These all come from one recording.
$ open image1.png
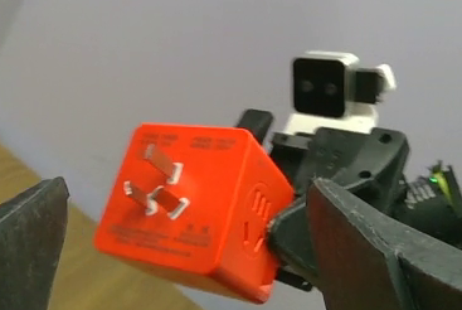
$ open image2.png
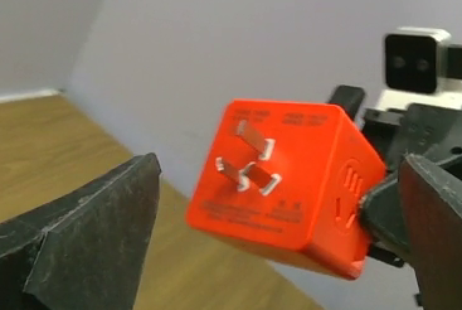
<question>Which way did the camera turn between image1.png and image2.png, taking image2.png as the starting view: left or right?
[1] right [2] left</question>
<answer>1</answer>
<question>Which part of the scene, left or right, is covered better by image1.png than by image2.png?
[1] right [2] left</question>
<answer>1</answer>
